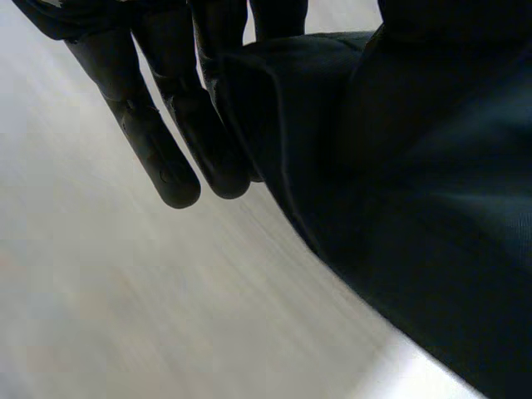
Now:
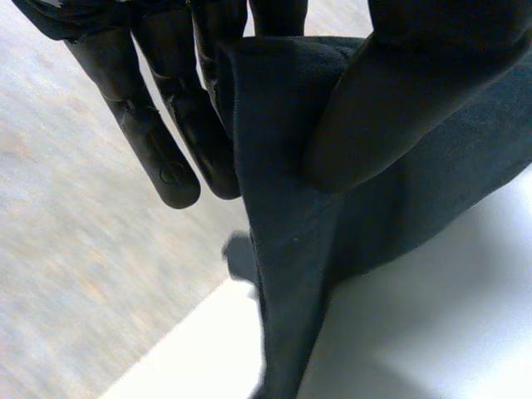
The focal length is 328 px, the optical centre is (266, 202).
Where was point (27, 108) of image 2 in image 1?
[140, 259]
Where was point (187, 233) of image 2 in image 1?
[296, 366]
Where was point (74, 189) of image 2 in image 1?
[184, 333]
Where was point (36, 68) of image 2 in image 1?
[147, 221]
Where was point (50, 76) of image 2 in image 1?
[158, 225]
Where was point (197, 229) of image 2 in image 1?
[306, 359]
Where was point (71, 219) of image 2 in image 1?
[183, 366]
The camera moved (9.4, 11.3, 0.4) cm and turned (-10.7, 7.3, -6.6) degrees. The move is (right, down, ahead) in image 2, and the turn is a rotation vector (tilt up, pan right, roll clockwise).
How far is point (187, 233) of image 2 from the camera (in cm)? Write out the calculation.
In image 1: (296, 366)
Lens distortion: small
Without the rotation = (296, 366) rotated by (10.7, -7.3, 6.6) degrees = (239, 295)
Shift in y = 295 - 233 = 62 px
Pixels from centre = 295 - 202 = 93 px
Depth = (focal length * move down - pixels from centre * move ahead) / shift = (328 * 11.3 - 93 * 0.4) / 62 = (3706.4 - 37.2) / 62 = 3669.2 / 62 = 59.2 cm
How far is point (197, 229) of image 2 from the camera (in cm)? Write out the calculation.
In image 1: (306, 359)
Lens distortion: small
Without the rotation = (306, 359) rotated by (10.7, -7.3, 6.6) degrees = (249, 290)
Shift in y = 290 - 229 = 61 px
Pixels from centre = 290 - 202 = 88 px
Depth = (focal length * move down - pixels from centre * move ahead) / shift = (328 * 11.3 - 88 * 0.4) / 61 = (3706.4 - 35.2) / 61 = 3671.2 / 61 = 60.2 cm
